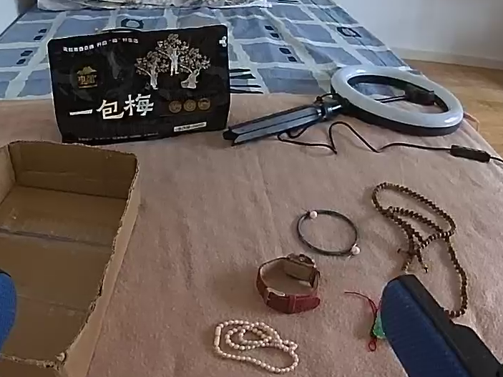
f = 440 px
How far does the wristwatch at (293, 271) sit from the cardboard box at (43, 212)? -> Around 27.0 cm.
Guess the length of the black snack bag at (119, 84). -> Around 23.4 cm.
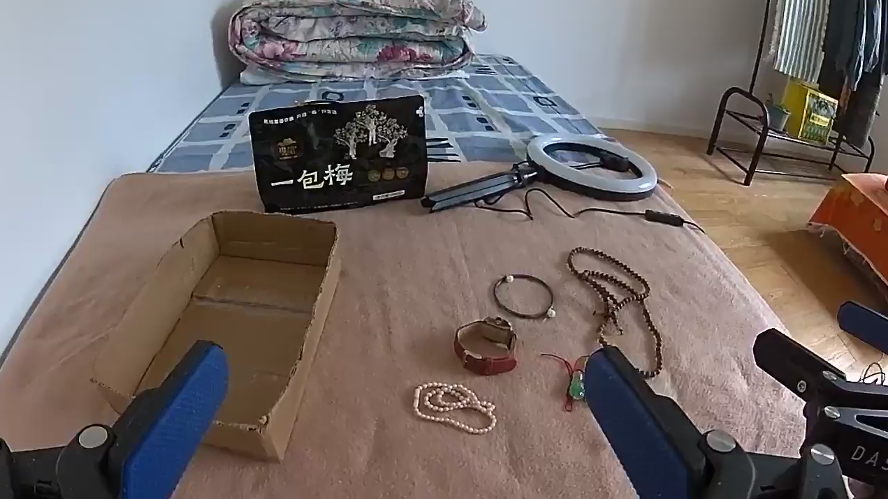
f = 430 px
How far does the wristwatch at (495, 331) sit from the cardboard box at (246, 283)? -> Around 27.2 cm.
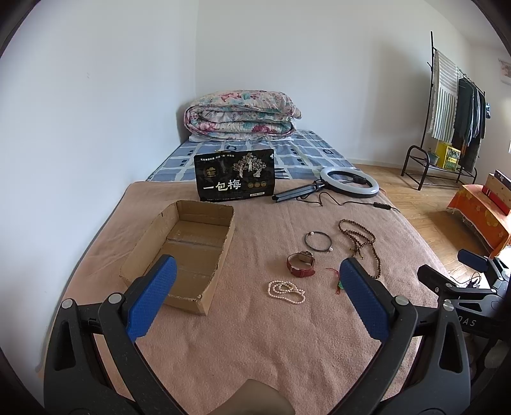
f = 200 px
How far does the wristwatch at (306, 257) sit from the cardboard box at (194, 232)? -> Around 26.9 cm.
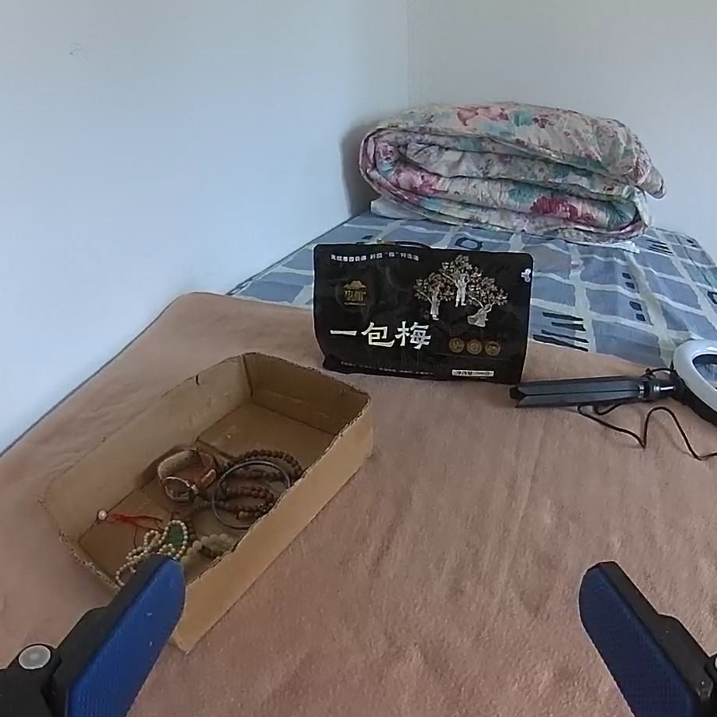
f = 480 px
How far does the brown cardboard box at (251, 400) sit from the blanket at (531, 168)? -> Around 89.3 cm.
